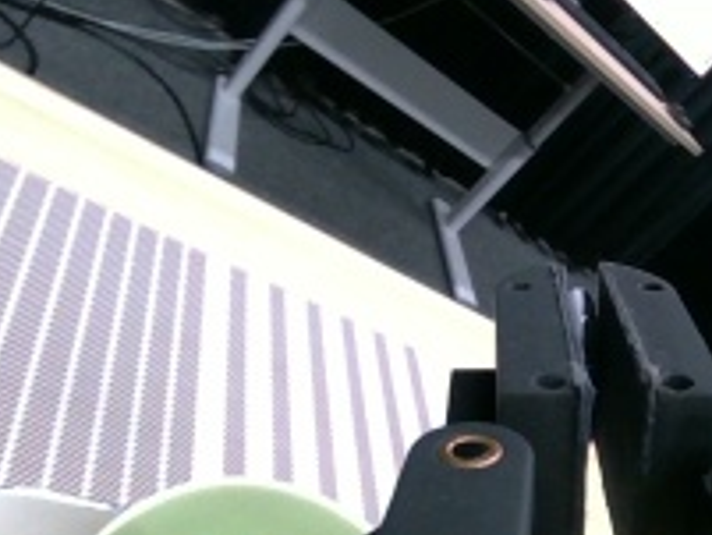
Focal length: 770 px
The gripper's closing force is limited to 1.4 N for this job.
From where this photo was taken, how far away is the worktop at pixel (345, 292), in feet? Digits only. 1.5
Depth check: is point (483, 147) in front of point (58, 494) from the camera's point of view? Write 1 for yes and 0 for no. 0
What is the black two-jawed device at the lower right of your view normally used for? Gripping and holding objects
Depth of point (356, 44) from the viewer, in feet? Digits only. 6.7
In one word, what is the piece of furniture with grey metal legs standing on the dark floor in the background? Table
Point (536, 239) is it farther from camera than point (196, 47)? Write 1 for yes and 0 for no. 1
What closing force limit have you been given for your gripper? 1.4 N
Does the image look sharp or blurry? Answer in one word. Blurry
